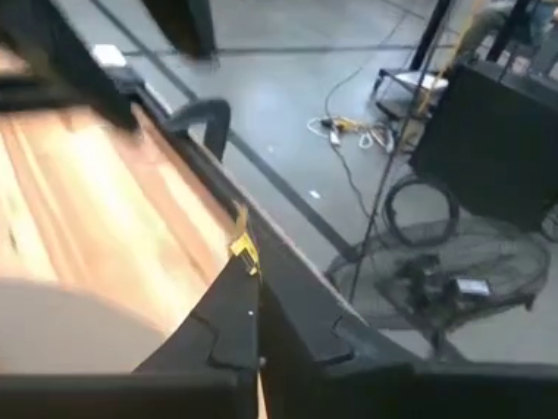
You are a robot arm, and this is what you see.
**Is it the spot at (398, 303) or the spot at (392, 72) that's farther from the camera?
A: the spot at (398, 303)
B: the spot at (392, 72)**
B

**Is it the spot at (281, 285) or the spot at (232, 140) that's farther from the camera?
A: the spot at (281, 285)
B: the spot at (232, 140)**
B

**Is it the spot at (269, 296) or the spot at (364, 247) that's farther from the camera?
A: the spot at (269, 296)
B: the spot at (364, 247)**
B

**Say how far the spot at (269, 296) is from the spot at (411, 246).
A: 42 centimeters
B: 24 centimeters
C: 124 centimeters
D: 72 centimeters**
C

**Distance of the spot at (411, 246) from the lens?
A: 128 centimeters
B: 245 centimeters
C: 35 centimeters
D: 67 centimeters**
A

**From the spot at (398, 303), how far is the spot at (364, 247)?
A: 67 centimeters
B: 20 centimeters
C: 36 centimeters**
B

